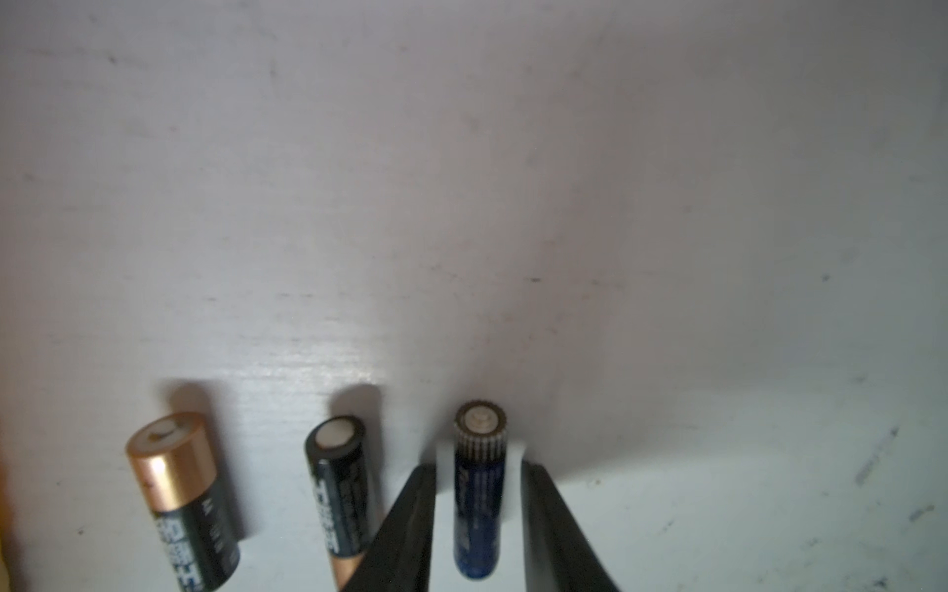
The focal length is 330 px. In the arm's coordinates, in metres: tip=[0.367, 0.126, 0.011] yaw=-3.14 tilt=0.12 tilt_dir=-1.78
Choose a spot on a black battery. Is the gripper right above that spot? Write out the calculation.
Black battery: pixel (341, 486)
Where the gripper would land: (474, 483)
Offset right in the image ≈ -0.032 m
Offset up in the image ≈ 0.014 m
Image right, in the arm's axes = (cos(yaw), sin(yaw)) = (cos(-3.14), sin(-3.14)) = (-1.000, -0.002)
Image up, in the arm's axes = (-sin(yaw), cos(yaw)) = (0.002, -1.000)
Move = offset right × image right + offset up × image up = -0.032 × (-1.000, -0.002) + 0.014 × (0.002, -1.000) = (0.032, -0.014) m
New position = tip + move = (0.367, 0.126) + (0.032, -0.014) = (0.399, 0.112) m
Length of the move = √(0.032² + (-0.014)²) = 0.035 m
Lined up (within 0.02 m)? 0.035 ≥ 0.02, so no
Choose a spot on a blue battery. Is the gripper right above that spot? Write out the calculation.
Blue battery: pixel (476, 512)
Where the gripper would land: (474, 483)
Offset right in the image ≈ 0.000 m
Offset up in the image ≈ 0.005 m (as if seen from straight overhead; perspective puts the point's pixel below the landing spot)
Image right, in the arm's axes = (cos(yaw), sin(yaw)) = (cos(-3.14), sin(-3.14)) = (-1.000, -0.002)
Image up, in the arm's axes = (-sin(yaw), cos(yaw)) = (0.002, -1.000)
Move = offset right × image right + offset up × image up = 0.000 × (-1.000, -0.002) + 0.005 × (0.002, -1.000) = (0.000, -0.005) m
New position = tip + move = (0.367, 0.126) + (0.000, -0.005) = (0.367, 0.121) m
Length of the move = √(0.000² + (-0.005)²) = 0.005 m
Lined up (within 0.02 m)? 0.005 < 0.02, so yes
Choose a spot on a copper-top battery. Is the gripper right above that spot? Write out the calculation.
Copper-top battery: pixel (180, 492)
Where the gripper would land: (474, 483)
Offset right in the image ≈ -0.070 m
Offset up in the image ≈ 0.012 m (as if seen from straight overhead; perspective puts the point's pixel below the landing spot)
Image right, in the arm's axes = (cos(yaw), sin(yaw)) = (cos(-3.14), sin(-3.14)) = (-1.000, -0.002)
Image up, in the arm's axes = (-sin(yaw), cos(yaw)) = (0.002, -1.000)
Move = offset right × image right + offset up × image up = -0.070 × (-1.000, -0.002) + 0.012 × (0.002, -1.000) = (0.070, -0.012) m
New position = tip + move = (0.367, 0.126) + (0.070, -0.012) = (0.437, 0.114) m
Length of the move = √(0.070² + (-0.012)²) = 0.071 m
Lined up (within 0.02 m)? 0.071 ≥ 0.02, so no
